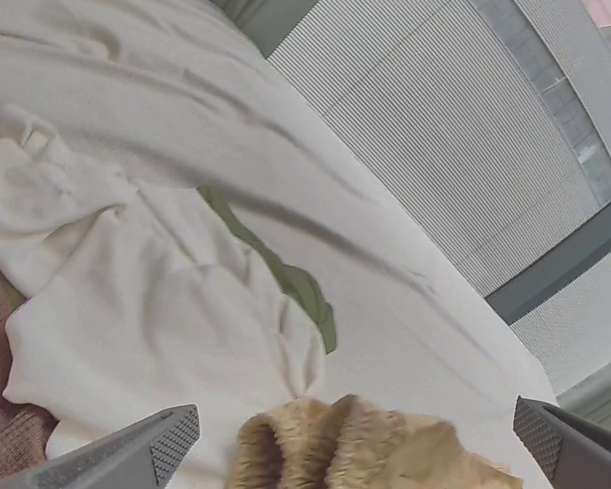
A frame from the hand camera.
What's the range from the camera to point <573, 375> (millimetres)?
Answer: ~1320mm
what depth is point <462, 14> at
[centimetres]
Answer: ~89.1cm
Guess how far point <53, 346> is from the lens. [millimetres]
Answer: ~110mm
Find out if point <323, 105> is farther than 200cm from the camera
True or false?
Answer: false
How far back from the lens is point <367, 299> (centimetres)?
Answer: ~42.2cm
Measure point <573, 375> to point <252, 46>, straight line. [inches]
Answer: ~78.1in
